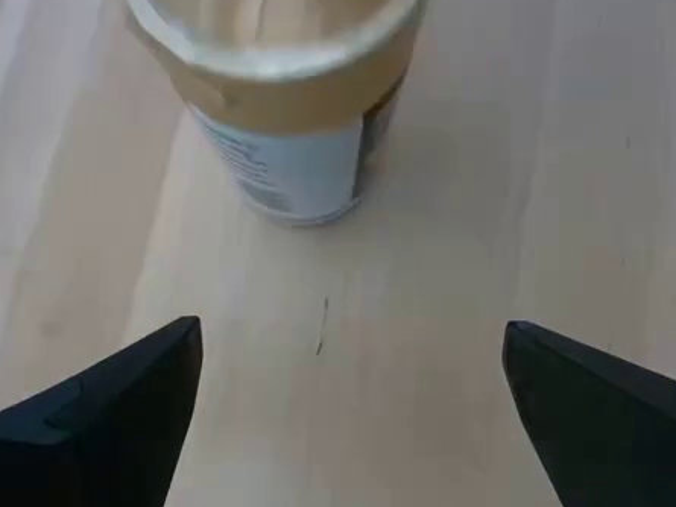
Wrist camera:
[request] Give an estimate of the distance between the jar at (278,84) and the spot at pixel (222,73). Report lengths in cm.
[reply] Looks like 1.0 centimetres.
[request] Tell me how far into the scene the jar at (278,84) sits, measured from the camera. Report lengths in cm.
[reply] Depth: 8.5 centimetres.
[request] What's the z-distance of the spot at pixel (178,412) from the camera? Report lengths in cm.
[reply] Roughly 8.8 centimetres.
